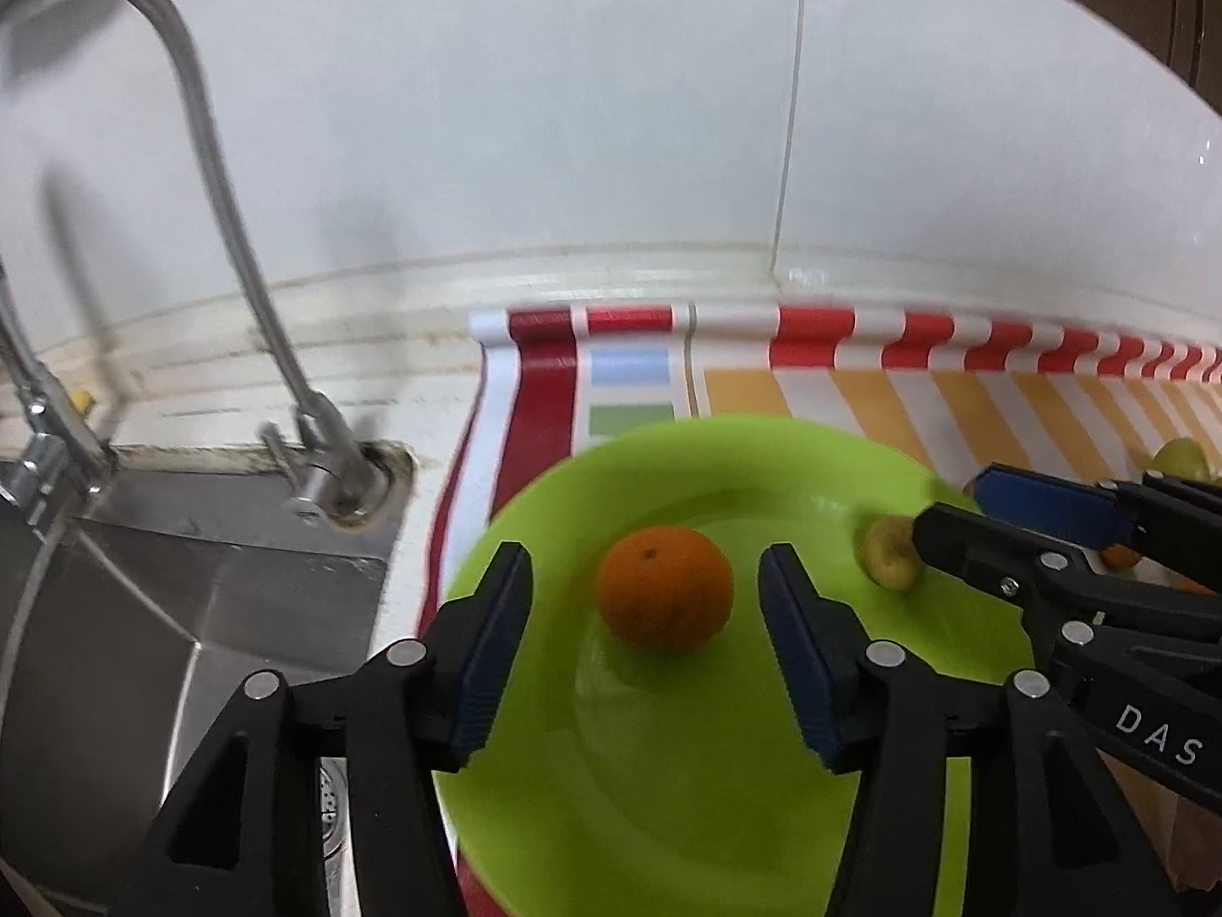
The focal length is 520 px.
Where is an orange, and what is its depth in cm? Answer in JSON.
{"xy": [662, 582], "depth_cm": 13.7}
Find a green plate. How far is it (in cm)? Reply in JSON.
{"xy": [639, 800], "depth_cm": 12.3}
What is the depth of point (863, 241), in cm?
25.5
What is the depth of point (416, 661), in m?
0.076
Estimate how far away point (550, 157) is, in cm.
21.9
